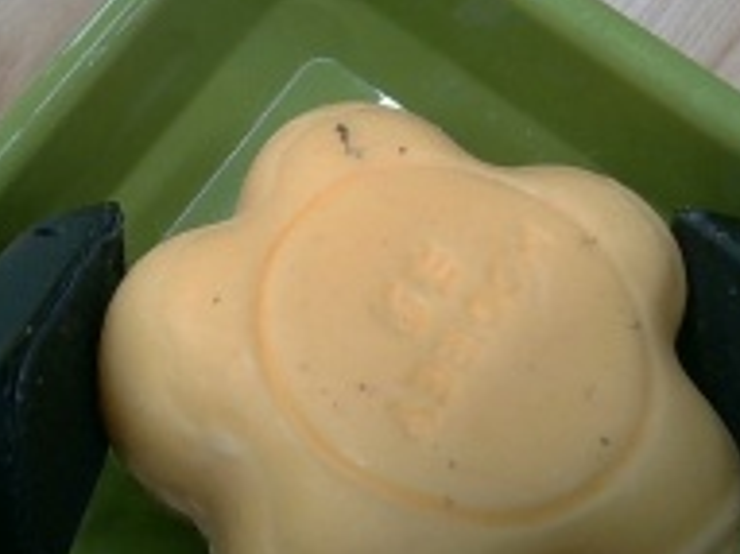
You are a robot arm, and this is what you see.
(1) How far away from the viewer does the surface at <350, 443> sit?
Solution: Approx. 0.067 meters.
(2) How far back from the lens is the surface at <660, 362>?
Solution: Approx. 0.073 meters.
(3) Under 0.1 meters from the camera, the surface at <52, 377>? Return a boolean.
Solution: True
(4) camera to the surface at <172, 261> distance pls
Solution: Approx. 0.074 meters.
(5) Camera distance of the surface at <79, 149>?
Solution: Approx. 0.104 meters.
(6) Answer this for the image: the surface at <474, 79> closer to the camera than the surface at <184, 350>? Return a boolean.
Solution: False
